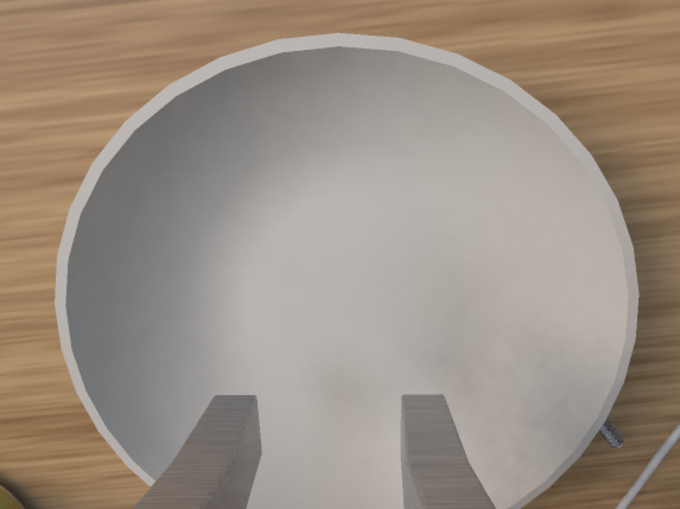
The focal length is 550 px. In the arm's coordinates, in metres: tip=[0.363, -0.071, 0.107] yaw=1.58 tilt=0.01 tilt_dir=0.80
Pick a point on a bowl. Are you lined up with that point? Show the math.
Bowl: pixel (348, 279)
Spot straight below the gripper: (344, 299)
Gap right in the picture ~ 0.002 m
Gap up in the picture ~ 0.007 m
Picture right, in the arm's axes = (cos(yaw), sin(yaw)) = (cos(1.58), sin(1.58)) = (-0.009, 1.000)
Picture up, in the arm's axes = (-sin(yaw), cos(yaw)) = (-1.000, -0.009)
Move = gap right * picture right + gap up * picture up = 0.002 * (-0.009, 1.000) + 0.007 * (-1.000, -0.009) = (-0.007, 0.002) m
New position = tip + move = (0.363, -0.071) + (-0.007, 0.002) = (0.356, -0.069) m
Distance to move = sqrt((-0.007)**2 + 0.002**2) = 0.007 m
Lined up (within 0.02 m)? 0.007 < 0.02, so yes
